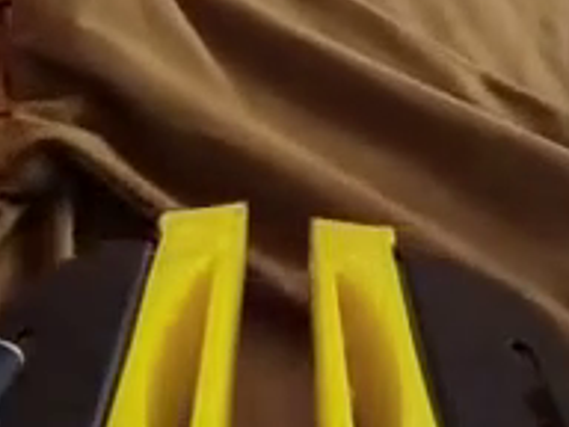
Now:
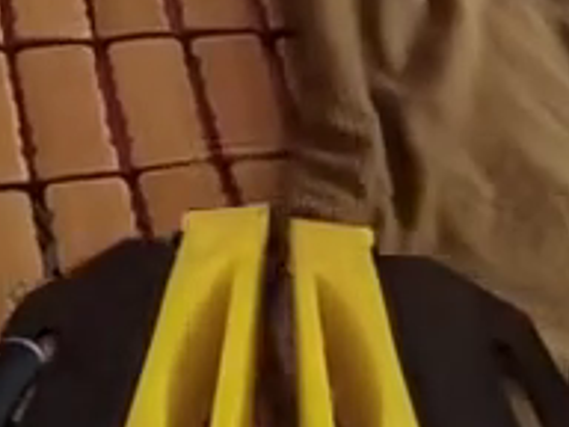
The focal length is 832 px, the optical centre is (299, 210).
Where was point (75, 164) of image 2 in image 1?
out of view
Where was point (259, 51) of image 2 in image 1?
out of view
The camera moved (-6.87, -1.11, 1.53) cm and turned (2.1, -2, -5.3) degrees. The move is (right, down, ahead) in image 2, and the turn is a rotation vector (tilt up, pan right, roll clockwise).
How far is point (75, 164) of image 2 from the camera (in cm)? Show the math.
In image 1: out of view, so can't triangulate
Depth by eye ≈ 18.8 cm
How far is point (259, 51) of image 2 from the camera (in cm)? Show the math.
In image 1: out of view, so can't triangulate
Depth by eye ≈ 22.0 cm
